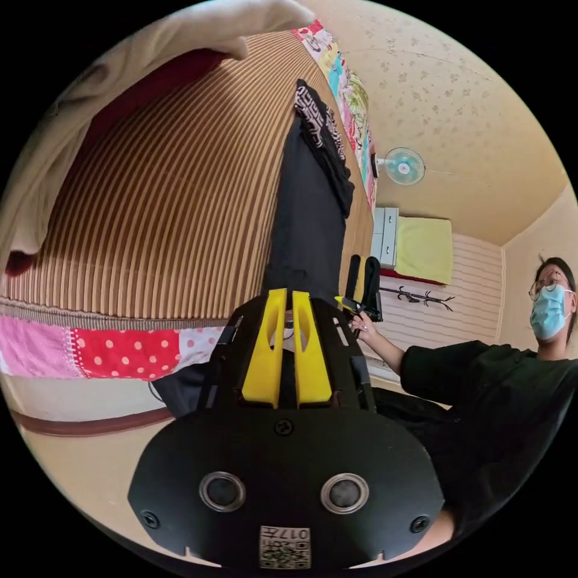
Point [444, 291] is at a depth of one hundred seventy-five centimetres.
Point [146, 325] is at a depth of ten centimetres.
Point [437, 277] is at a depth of one hundred sixty-six centimetres.
